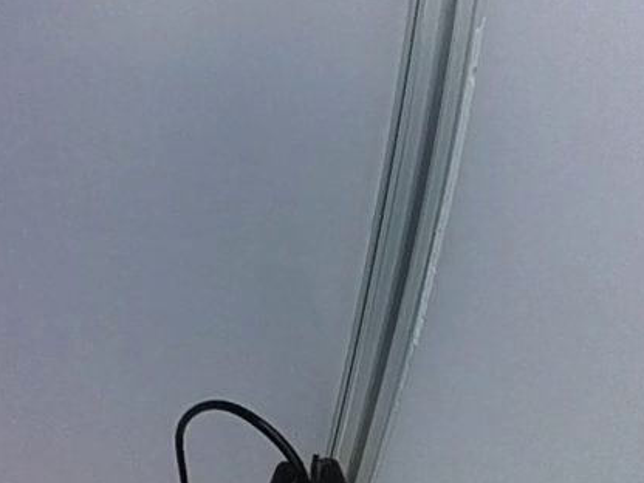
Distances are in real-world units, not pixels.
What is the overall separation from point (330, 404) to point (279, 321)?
7.8 centimetres

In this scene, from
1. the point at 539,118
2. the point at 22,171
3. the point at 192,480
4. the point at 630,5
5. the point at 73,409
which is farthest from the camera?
the point at 192,480

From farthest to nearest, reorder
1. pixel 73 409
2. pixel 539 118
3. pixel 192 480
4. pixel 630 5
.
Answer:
pixel 192 480, pixel 73 409, pixel 539 118, pixel 630 5

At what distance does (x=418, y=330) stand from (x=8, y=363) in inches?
11.01

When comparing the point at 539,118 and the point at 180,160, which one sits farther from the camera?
the point at 180,160

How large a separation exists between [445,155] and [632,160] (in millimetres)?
131

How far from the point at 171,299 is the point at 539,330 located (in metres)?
0.221

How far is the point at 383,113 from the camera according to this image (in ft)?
1.018

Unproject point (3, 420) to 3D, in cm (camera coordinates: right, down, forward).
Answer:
(-23.8, 13.9, 33.9)

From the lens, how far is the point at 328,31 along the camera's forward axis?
291 mm

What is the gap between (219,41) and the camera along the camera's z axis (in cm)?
28.4

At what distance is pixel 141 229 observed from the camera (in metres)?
0.311

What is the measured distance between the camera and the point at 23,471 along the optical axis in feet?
1.167

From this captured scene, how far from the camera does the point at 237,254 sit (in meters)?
0.325

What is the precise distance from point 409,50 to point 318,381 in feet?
0.737

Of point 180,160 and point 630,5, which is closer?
point 630,5

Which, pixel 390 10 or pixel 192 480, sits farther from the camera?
pixel 192 480

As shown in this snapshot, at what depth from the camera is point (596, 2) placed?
0.587ft

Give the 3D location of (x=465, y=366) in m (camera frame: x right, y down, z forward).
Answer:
(0.072, 0.063, 0.258)

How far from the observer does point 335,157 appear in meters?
0.315

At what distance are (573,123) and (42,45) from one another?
283mm

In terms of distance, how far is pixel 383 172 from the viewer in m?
0.318

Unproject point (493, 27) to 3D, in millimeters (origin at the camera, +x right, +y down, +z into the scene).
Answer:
(89, -109, 251)
